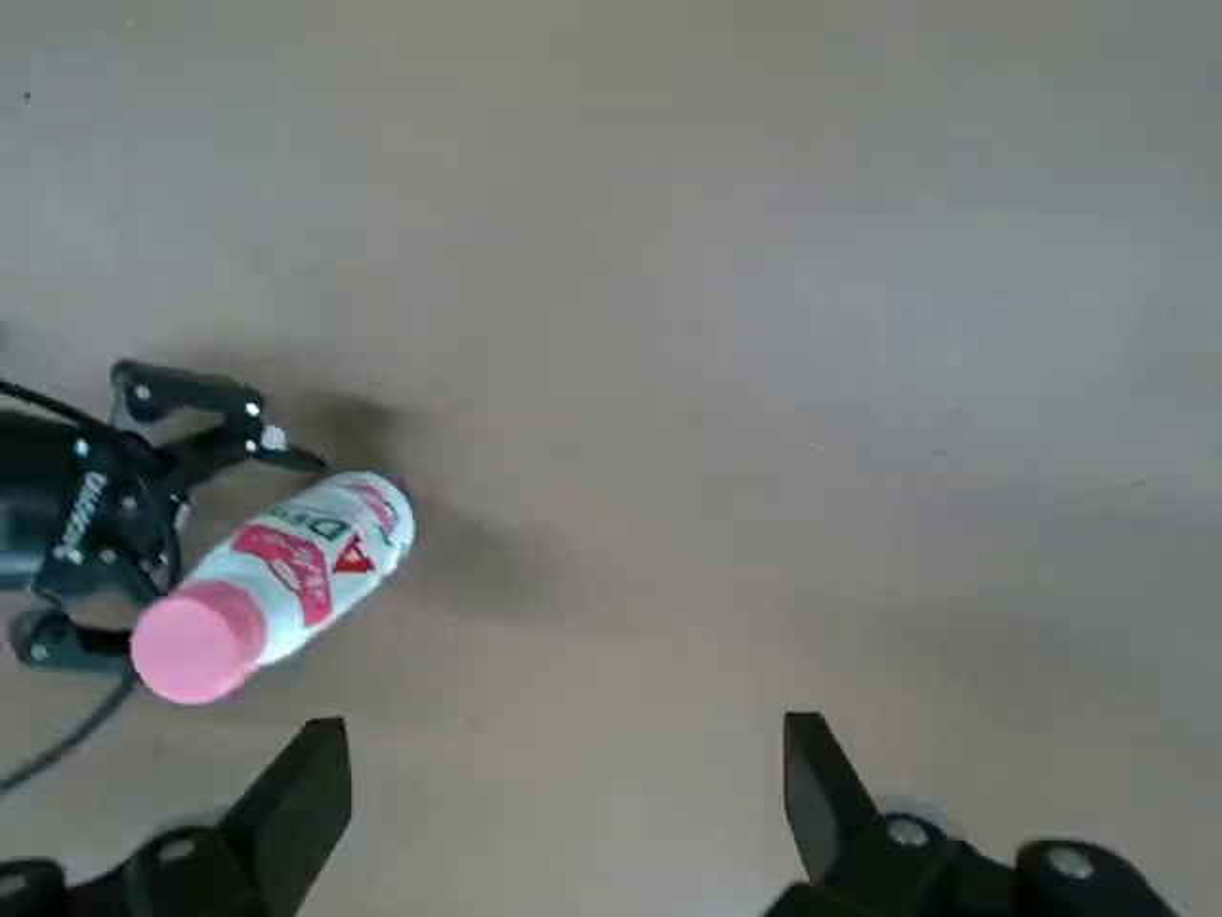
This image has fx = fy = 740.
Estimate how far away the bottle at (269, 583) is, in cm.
31.2
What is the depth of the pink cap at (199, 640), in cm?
26.4
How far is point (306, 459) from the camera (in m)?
0.408
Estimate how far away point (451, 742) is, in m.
0.473
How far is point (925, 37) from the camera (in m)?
0.417
